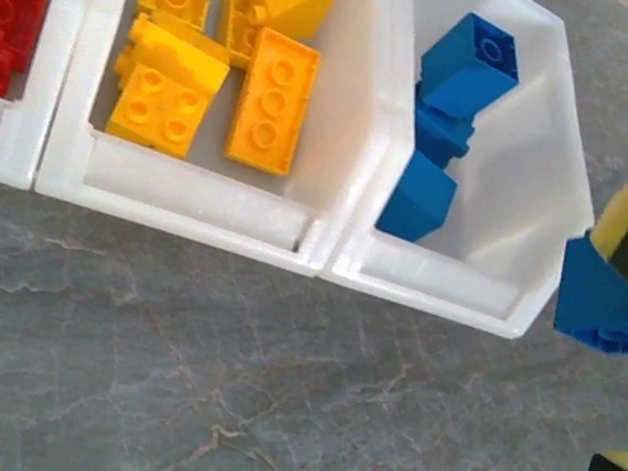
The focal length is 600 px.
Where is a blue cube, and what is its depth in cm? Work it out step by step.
Location: (472, 66)
Edges: (431, 106), (509, 34)
Size in pixels = √((509 - 431)² + (106 - 34)²) = 106 px
Real size ≈ 5.3 cm
Distance = focal length · real size / size in pixels = 600 · 5.3 / 106 = 30.0 cm
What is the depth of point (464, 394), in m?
0.314
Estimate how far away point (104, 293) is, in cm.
24.4
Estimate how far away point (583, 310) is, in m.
0.227
